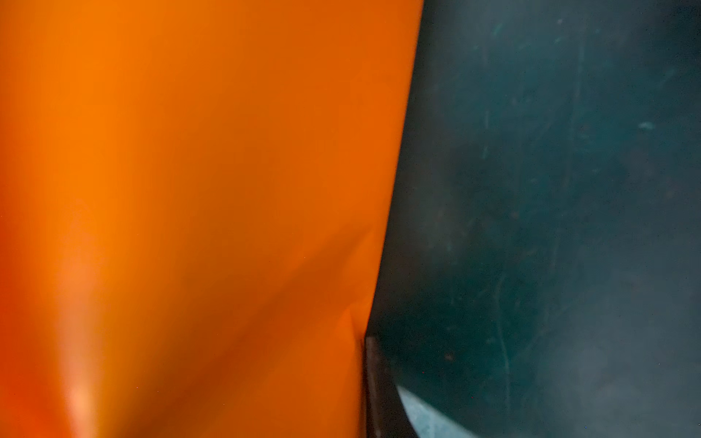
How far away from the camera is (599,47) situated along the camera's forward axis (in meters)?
0.06

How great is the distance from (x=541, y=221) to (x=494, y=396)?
0.06 m

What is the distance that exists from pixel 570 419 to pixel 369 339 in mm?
64

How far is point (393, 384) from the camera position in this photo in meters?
0.07

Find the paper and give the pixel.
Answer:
(190, 189)

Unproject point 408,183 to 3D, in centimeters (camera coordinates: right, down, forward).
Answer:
(1.9, -1.1, 8.6)

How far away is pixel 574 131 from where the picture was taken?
0.220ft

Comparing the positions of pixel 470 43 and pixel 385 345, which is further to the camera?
pixel 385 345

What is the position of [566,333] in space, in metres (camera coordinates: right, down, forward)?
(0.063, 0.033, 0.072)

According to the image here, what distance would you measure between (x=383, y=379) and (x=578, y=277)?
2.48 inches

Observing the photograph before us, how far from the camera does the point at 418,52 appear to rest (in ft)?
0.26

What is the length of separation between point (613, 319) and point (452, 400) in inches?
2.11

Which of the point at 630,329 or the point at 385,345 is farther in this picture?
the point at 385,345

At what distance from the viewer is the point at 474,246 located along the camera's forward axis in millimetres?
80

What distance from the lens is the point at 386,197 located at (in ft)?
0.28

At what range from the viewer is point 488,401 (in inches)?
3.27

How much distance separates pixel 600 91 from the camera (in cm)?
6.4
